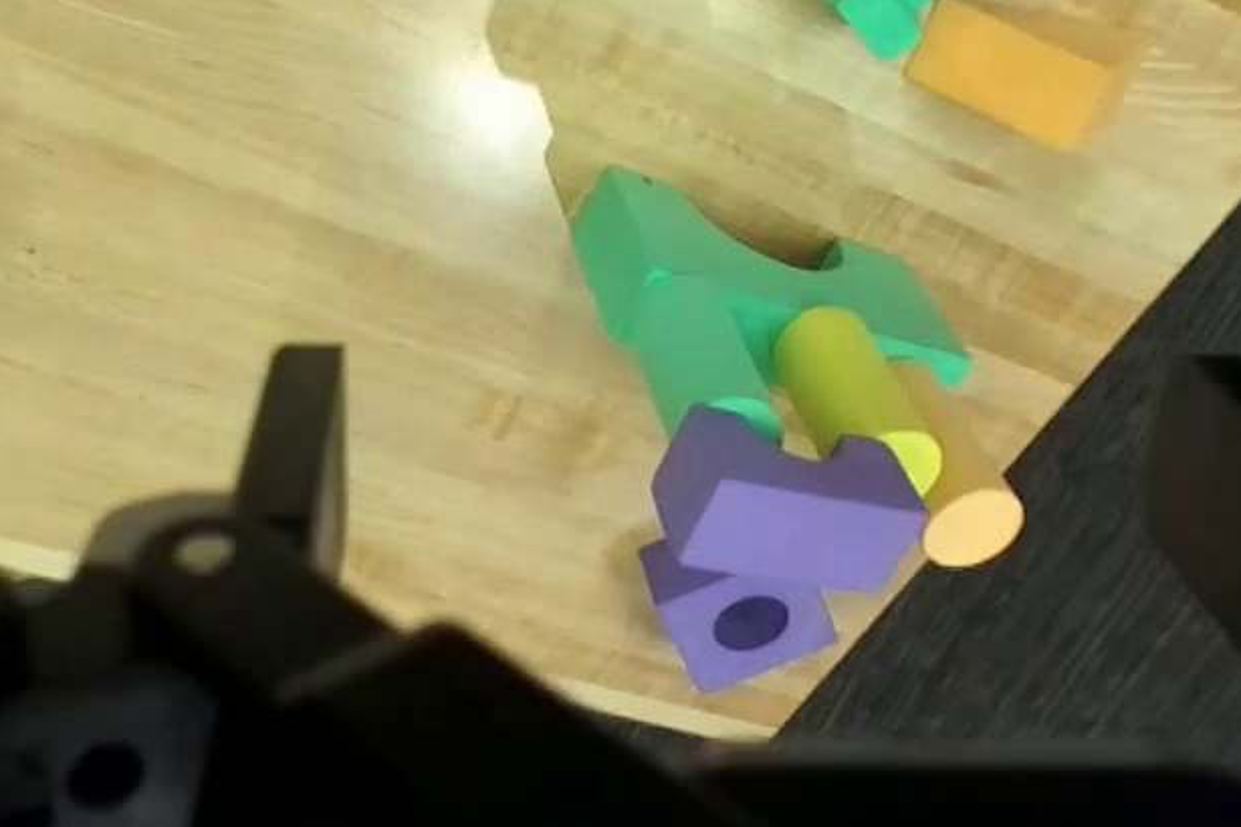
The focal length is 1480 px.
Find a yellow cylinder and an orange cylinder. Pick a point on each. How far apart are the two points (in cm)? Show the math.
Yellow cylinder: at (856, 392), depth ≈ 52.8 cm
Orange cylinder: at (973, 513), depth ≈ 53.1 cm
Difference in the image plane ≈ 6.1 cm
Depth difference = 53.1 − 52.8 = 0.3 cm
Distance = √(difference in the image plane² + depth difference²) = √(6.1² + 0.3²) = 6.1 cm
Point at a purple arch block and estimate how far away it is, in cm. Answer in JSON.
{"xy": [781, 517], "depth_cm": 46.6}
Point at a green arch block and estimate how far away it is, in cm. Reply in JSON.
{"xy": [668, 243], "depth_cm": 56.8}
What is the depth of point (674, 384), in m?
0.51
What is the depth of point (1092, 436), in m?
2.26
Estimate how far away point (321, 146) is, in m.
0.58
